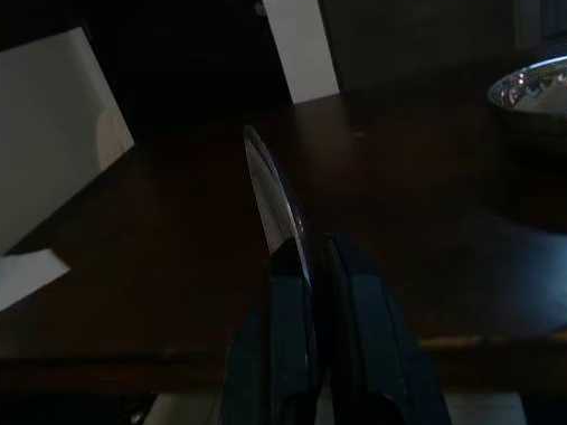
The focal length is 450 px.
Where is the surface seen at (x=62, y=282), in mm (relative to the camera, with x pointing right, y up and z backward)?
(-253, -80, -510)

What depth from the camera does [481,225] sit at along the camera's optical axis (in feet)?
1.209

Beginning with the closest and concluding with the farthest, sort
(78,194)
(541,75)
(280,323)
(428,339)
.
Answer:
(280,323), (428,339), (541,75), (78,194)

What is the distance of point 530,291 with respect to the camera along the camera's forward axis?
29.8 cm

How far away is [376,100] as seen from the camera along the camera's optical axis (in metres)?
0.858

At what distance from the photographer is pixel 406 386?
0.068m

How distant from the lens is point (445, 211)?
399 millimetres

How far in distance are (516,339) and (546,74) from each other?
0.311 m

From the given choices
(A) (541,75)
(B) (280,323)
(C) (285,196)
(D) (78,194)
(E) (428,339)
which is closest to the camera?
(B) (280,323)

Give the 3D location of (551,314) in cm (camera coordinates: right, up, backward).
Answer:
(15.9, -6.0, -27.9)

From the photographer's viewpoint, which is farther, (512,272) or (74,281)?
(74,281)

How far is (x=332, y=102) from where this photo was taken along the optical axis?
3.017ft

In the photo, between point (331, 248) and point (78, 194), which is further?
point (78, 194)

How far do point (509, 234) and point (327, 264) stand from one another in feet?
0.997

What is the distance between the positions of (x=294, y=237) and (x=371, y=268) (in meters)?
0.019

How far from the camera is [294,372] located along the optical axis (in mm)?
69

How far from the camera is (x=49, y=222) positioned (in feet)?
2.650

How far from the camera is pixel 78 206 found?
83.2cm

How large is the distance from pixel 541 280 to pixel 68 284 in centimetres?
45.7

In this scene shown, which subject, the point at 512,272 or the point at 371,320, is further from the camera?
the point at 512,272

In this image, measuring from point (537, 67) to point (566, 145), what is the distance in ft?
0.408

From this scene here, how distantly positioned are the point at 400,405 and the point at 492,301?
0.865ft

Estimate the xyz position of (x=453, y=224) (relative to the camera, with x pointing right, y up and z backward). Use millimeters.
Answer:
(139, -9, -380)
